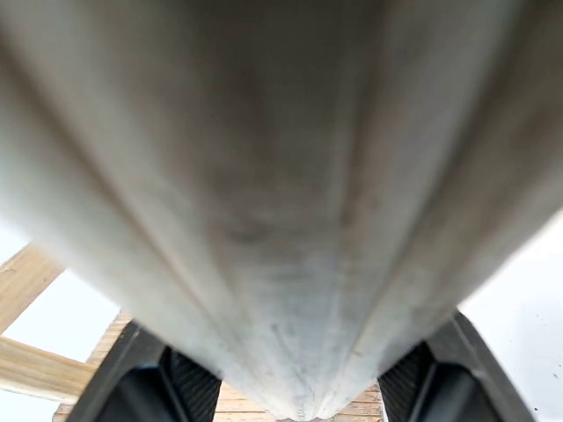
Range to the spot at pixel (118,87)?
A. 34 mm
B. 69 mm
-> A
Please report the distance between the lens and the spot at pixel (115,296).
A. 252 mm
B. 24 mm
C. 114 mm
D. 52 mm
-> D
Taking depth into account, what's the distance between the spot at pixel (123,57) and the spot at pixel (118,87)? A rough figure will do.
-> 4 mm.
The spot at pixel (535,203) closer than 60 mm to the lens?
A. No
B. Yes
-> B
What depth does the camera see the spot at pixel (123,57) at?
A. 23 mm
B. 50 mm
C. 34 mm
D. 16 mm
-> C
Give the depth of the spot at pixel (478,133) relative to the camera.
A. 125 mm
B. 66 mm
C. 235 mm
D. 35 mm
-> D
